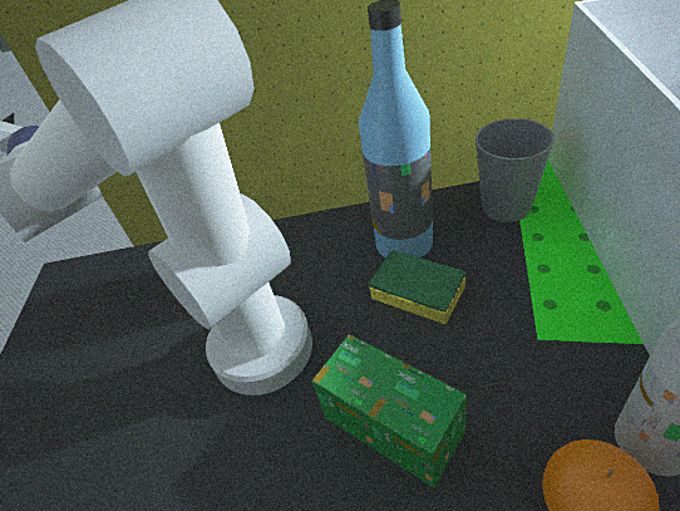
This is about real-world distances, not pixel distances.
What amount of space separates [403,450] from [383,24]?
37.6 cm

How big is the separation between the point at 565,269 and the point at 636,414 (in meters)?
0.22

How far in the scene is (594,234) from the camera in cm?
59.0

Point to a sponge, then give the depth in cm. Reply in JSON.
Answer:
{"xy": [418, 285], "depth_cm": 56.0}

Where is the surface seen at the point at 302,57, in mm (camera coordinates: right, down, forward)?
(-64, -341, 831)

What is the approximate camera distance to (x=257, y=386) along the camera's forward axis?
0.51m

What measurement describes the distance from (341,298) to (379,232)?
0.10 m

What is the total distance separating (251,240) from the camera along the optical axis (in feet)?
1.40

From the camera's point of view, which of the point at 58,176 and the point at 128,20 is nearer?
the point at 128,20

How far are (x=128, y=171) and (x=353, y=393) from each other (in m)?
0.26

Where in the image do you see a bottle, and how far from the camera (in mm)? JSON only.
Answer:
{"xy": [395, 142], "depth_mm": 502}

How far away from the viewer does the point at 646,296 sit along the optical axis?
0.48m

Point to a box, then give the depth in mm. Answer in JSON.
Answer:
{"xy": [392, 407], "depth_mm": 412}

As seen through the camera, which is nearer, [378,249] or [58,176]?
[58,176]

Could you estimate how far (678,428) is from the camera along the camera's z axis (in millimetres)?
361

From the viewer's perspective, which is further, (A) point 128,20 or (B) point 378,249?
(B) point 378,249

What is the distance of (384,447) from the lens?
0.44 m

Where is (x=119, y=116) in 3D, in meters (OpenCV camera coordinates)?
(-0.122, -0.077, 0.264)

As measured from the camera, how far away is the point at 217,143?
1.121ft

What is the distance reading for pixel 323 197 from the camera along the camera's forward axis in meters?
1.04

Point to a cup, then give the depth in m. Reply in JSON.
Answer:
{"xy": [511, 176], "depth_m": 0.585}
